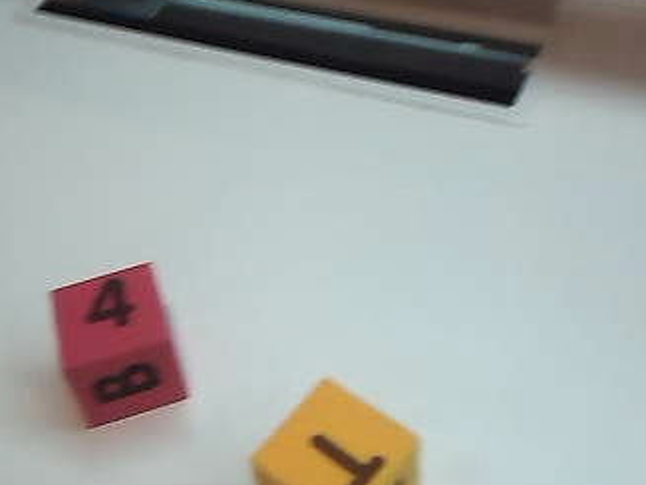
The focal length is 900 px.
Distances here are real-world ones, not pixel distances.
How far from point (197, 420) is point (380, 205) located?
6.62 inches

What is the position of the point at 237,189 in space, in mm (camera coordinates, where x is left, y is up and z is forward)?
(52, 32, 543)

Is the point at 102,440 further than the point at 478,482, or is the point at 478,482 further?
the point at 102,440

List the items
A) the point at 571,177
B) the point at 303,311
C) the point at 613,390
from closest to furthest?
the point at 613,390 → the point at 303,311 → the point at 571,177

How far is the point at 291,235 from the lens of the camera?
1.687ft

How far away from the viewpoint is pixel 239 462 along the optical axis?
1.376ft

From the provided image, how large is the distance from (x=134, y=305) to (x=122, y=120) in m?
0.209

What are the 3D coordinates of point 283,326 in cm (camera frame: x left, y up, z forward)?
(2.1, -4.4, 47.1)

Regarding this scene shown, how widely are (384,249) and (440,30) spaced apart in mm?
203

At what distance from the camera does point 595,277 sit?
1.568ft

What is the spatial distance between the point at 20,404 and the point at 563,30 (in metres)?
0.420

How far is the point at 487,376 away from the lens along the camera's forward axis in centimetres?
44.2

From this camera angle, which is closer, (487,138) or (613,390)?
(613,390)

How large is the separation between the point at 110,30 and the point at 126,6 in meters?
0.029

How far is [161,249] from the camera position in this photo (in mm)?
515

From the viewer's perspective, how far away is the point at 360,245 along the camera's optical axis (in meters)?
0.505

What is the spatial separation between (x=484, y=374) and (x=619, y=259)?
104mm

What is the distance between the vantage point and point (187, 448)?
0.427 meters

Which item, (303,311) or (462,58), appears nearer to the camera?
(303,311)

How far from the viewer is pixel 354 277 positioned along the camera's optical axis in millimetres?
490

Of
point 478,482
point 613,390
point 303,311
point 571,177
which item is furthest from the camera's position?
point 571,177

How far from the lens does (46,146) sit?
58.3 cm

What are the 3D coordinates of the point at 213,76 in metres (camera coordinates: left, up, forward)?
(0.075, 0.114, 0.618)
